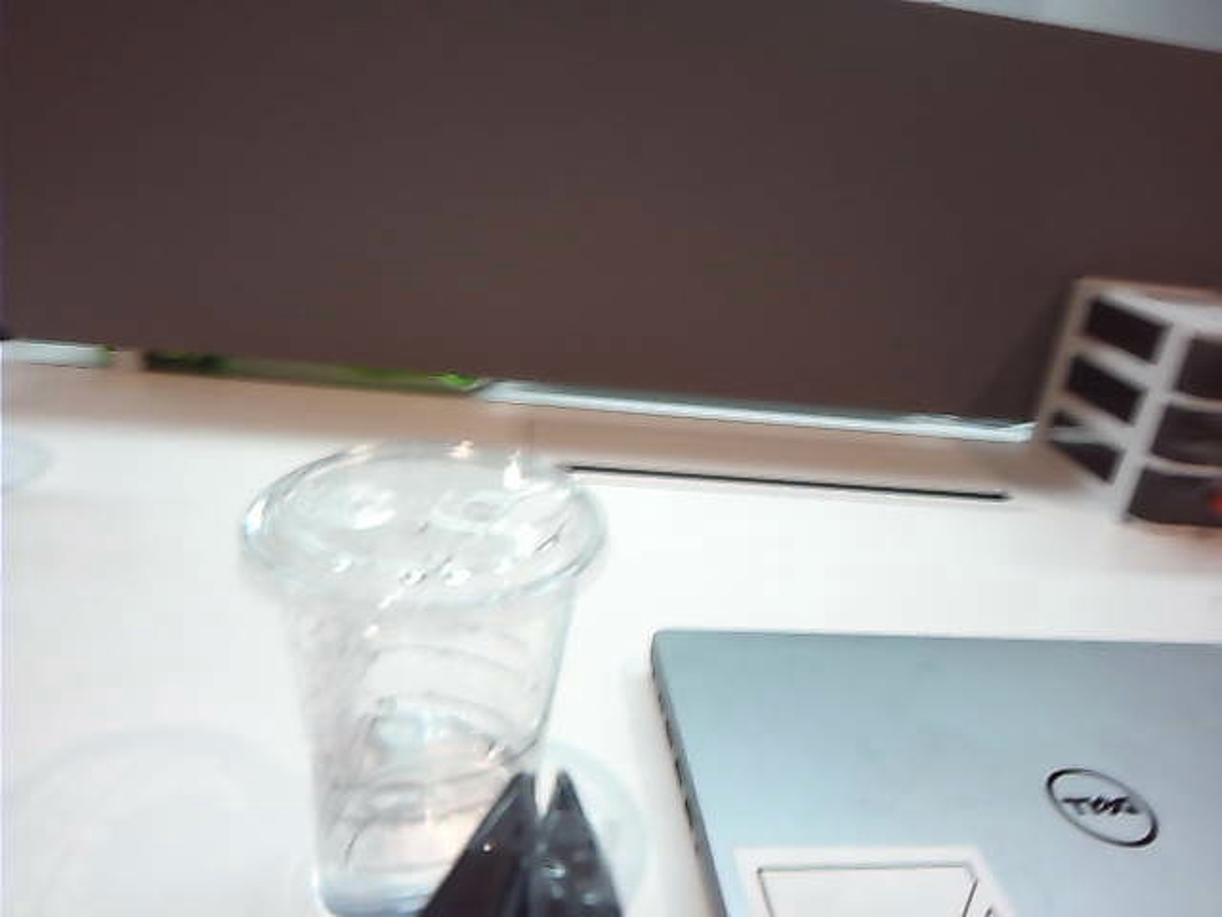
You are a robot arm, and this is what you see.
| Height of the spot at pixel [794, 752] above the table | 2 centimetres |
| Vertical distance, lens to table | 25 centimetres |
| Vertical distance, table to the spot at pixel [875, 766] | 2 centimetres |
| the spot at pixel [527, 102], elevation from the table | 23 centimetres |
